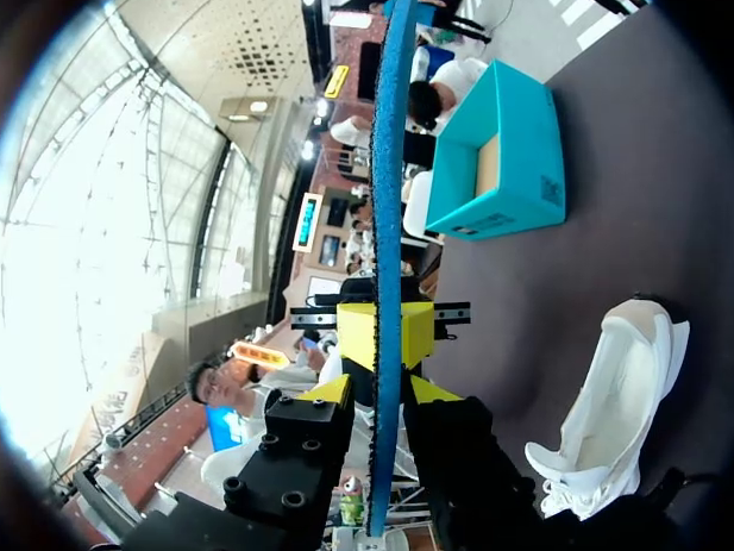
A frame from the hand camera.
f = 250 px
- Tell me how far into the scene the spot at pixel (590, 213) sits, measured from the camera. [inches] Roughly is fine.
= 10
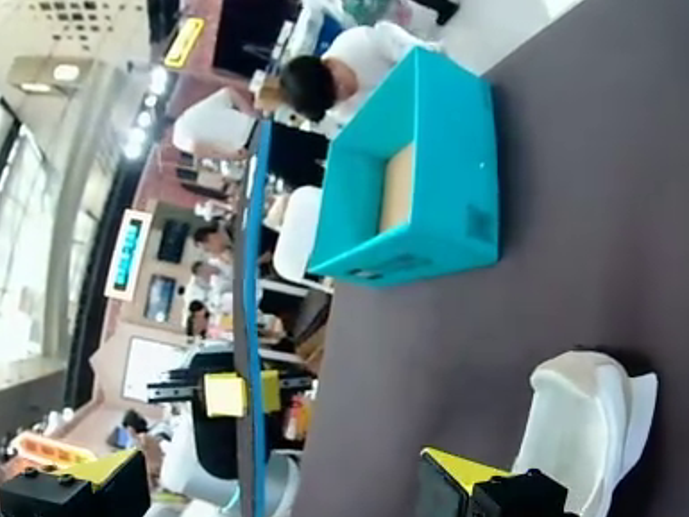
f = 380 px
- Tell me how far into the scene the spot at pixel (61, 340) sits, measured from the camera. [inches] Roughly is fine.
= 220
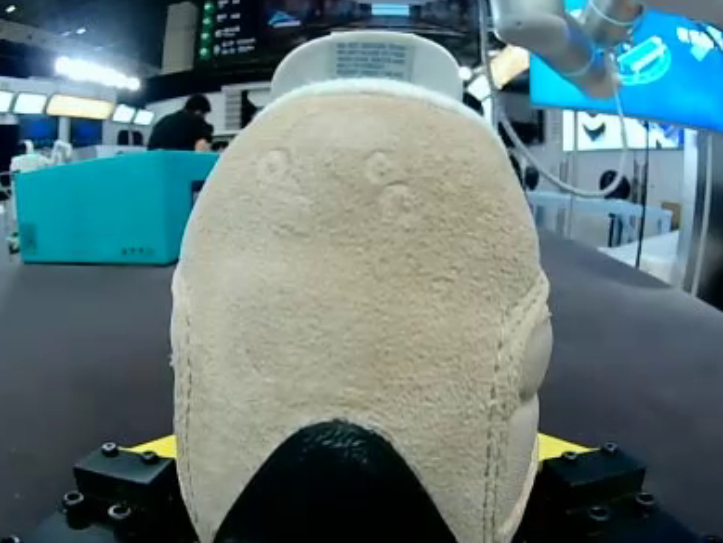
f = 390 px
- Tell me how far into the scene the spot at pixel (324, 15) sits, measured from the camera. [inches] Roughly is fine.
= 197
